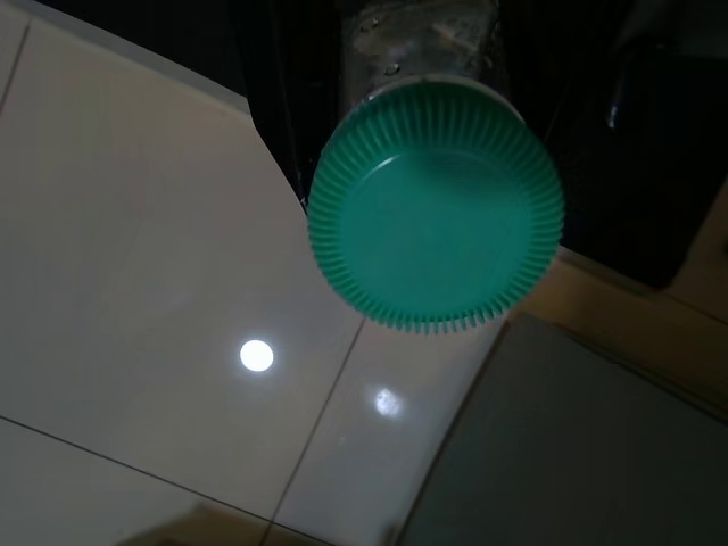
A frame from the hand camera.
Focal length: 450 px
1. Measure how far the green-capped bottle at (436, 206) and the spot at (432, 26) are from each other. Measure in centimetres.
About 3.3 cm.
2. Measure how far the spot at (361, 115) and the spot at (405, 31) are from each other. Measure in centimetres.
About 2.2 cm.
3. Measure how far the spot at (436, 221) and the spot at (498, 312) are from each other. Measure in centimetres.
About 2.0 cm.
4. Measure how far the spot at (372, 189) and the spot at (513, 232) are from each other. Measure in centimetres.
About 2.1 cm.
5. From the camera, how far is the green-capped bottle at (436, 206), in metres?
Around 0.063 m.
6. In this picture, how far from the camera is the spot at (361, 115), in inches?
Estimated at 2.5 in.
